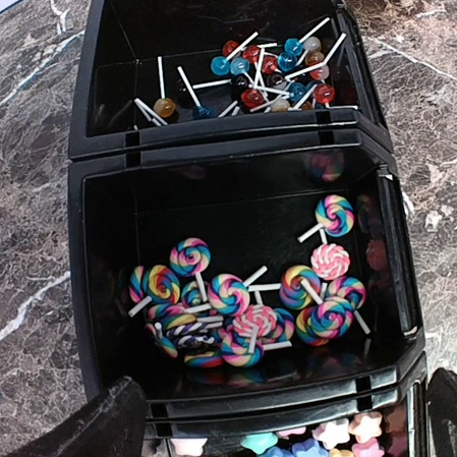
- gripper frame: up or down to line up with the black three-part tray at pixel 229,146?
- up
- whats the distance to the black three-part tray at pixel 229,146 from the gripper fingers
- roughly 10.7 centimeters
